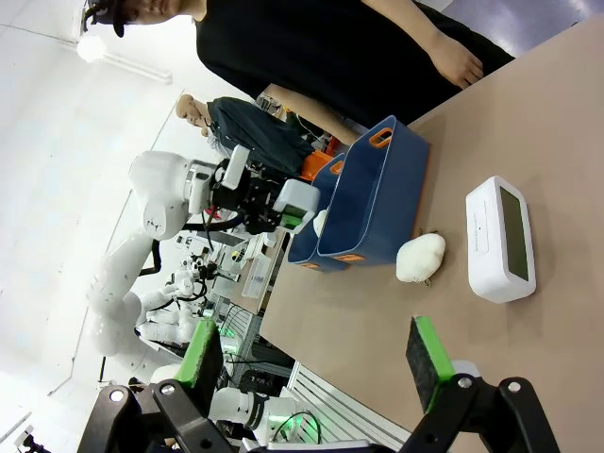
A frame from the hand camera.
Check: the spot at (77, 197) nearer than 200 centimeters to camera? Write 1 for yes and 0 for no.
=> 0
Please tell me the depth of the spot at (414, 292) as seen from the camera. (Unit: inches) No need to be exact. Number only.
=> 20
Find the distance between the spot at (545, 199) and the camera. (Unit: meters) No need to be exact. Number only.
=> 0.33
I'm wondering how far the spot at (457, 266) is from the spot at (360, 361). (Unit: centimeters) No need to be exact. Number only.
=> 25
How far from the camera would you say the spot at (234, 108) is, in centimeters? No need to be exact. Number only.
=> 207
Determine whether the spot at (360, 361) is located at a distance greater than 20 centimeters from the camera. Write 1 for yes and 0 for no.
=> 1
